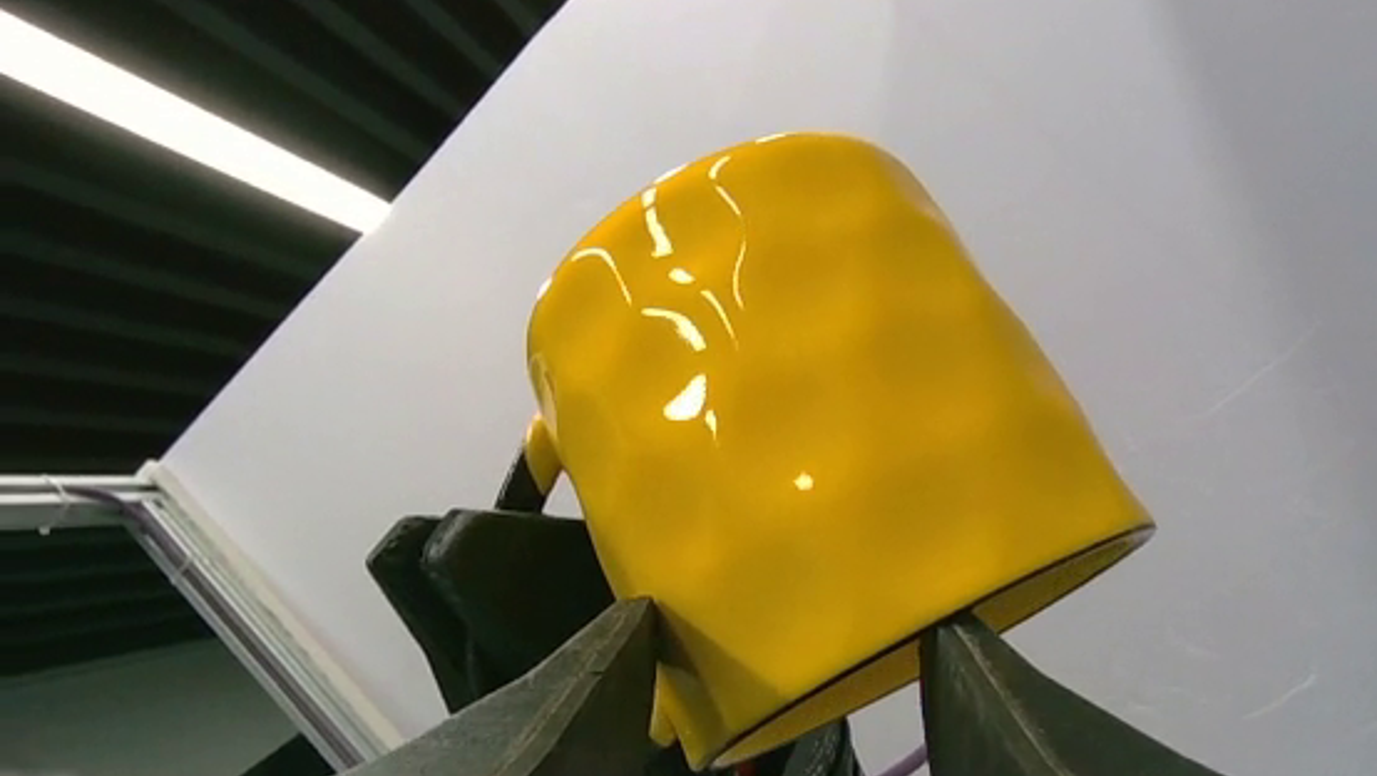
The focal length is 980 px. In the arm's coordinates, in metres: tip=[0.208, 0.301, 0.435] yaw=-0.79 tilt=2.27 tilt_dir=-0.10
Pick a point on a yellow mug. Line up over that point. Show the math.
Yellow mug: pixel (821, 443)
Spot straight below the gripper: (787, 616)
Offset right in the picture ≈ 0.019 m
Offset up in the picture ≈ -0.018 m (measured in the arm's xy plane; from this camera angle, the point appears above the landing spot)
Picture right, in the arm's axes = (cos(yaw), sin(yaw)) = (cos(-0.79), sin(-0.79)) = (0.704, -0.710)
Picture up, in the arm's axes = (-sin(yaw), cos(yaw)) = (0.710, 0.704)
Move = offset right × picture right + offset up × picture up = 0.019 × (0.704, -0.710) + (-0.018) × (0.710, 0.704) = (0.001, -0.026) m
New position = tip + move = (0.208, 0.301) + (0.001, -0.026) = (0.209, 0.275) m
Distance to move = √(0.001² + (-0.026)²) = 0.026 m
Lined up before moving (within 0.02 m)? 0.026 ≥ 0.02, so no
